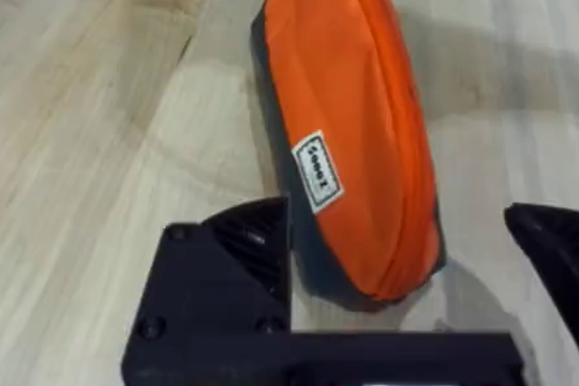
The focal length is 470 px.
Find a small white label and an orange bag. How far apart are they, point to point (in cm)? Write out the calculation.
Small white label: pixel (322, 185), depth: about 22.3 cm
Orange bag: pixel (341, 103), depth: about 21.9 cm
Offset in the image plane: about 3.9 cm
Depth offset = 22.3 - 21.9 = 0.4 cm
Distance = sqrt(offset in the image plane^2 + depth offset^2) = sqrt(3.9^2 + 0.4^2) = 3.9 cm
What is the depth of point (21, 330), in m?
0.22
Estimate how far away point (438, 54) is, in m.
0.36
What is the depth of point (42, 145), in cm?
27.5
